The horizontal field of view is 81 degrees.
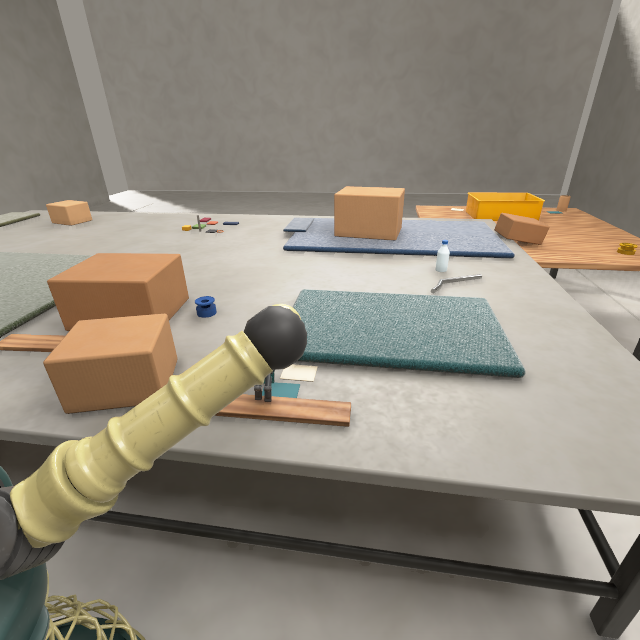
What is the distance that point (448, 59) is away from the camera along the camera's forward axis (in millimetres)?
7644

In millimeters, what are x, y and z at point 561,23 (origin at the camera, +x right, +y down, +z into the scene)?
(4570, -5610, 7126)

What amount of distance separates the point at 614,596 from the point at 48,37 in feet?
33.112

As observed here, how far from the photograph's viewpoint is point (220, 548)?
1574mm

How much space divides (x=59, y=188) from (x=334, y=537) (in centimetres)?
833.5

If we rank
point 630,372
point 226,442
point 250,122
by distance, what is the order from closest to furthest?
1. point 226,442
2. point 630,372
3. point 250,122

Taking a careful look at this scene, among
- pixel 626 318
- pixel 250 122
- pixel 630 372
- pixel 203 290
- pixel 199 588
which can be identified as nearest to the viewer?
pixel 630 372

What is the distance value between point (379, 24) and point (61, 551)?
30.842ft

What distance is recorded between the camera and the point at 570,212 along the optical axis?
3.660m

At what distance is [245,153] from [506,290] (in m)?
8.583

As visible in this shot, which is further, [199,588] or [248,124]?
[248,124]

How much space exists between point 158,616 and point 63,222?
3.235 metres

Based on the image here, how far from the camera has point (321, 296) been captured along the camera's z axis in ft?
5.939

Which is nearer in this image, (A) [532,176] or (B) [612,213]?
(B) [612,213]

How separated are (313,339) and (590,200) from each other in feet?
22.926

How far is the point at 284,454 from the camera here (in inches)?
40.03

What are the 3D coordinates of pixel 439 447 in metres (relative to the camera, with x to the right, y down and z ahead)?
(0.327, 0.349, 1.030)

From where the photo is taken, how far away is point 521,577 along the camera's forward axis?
4.064 feet

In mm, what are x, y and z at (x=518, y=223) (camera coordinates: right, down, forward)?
(1403, -682, 2661)

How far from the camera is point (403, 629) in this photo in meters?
1.316

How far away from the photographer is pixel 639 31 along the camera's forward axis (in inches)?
209.85

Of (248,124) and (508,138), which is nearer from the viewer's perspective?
(508,138)

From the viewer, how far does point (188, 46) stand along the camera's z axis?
27.014ft
